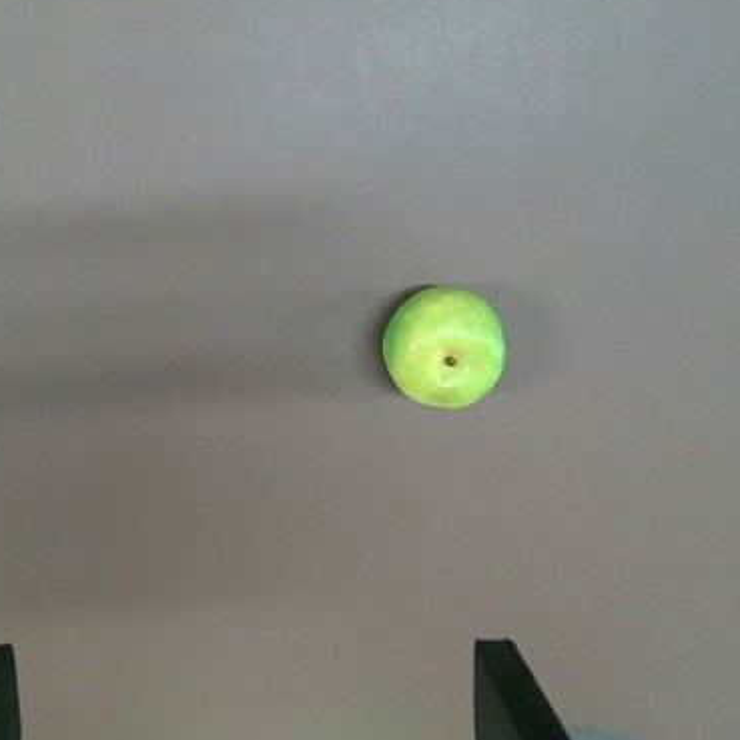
The along-axis distance from the fingertips to the green apple seen at column 442, row 341 works out to 344 mm.
In the left-right direction, the green apple seen at column 442, row 341 is displaced from the claw by 108 mm to the right.
